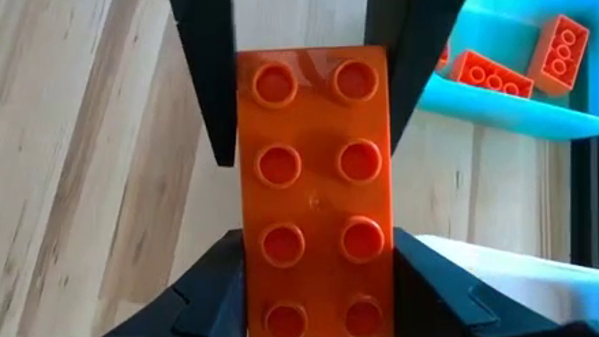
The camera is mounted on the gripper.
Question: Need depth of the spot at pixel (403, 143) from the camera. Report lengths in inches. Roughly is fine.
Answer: 14 in

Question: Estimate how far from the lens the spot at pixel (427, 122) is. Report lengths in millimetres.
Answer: 376 mm

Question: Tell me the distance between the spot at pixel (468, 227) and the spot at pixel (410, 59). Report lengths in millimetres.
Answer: 294 mm

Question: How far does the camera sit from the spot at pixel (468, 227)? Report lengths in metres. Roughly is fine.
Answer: 0.36 m

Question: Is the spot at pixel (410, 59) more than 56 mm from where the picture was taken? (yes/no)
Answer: yes

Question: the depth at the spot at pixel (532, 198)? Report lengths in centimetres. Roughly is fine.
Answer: 39 cm

